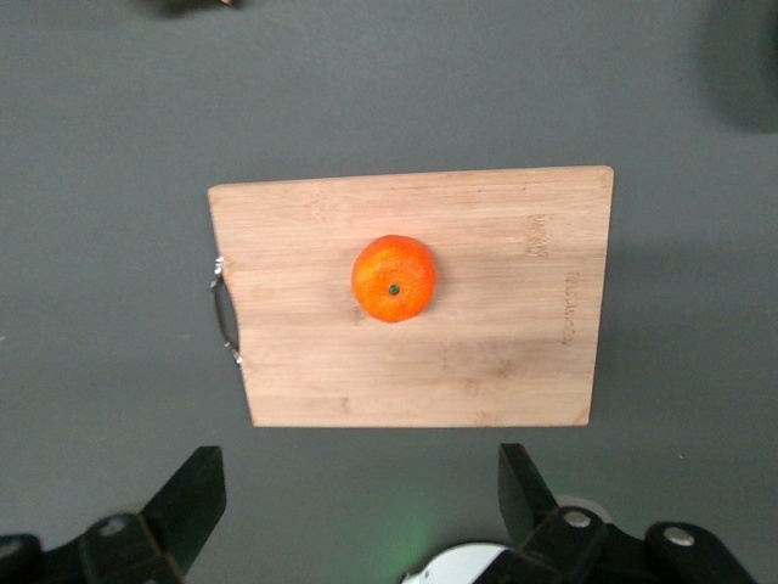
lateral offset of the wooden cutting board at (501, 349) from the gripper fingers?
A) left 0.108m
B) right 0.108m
B)

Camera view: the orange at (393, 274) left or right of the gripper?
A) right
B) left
A)

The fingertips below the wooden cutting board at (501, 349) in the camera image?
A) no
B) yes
B)

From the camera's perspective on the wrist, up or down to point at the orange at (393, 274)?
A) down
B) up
B)

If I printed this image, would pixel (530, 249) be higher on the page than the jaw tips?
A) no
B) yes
B)

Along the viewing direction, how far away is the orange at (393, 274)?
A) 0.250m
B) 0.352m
B)

